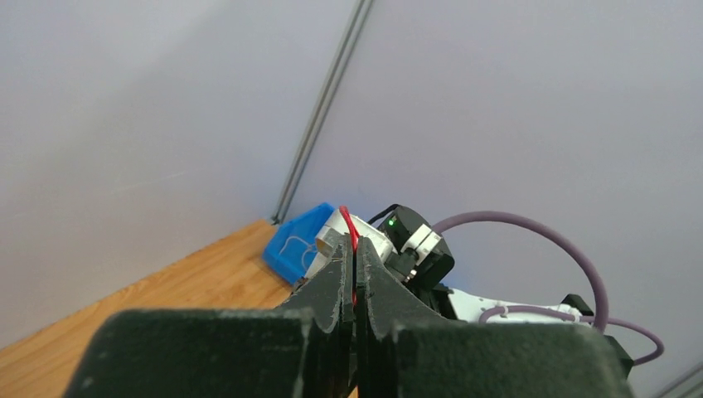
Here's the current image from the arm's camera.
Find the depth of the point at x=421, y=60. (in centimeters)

80.6 centimeters

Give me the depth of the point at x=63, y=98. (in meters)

0.398 meters

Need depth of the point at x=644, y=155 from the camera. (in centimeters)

68.9 centimeters

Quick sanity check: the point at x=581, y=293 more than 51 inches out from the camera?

no

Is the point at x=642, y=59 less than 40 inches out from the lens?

yes

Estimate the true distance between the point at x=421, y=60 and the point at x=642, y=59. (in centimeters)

41.4 centimeters

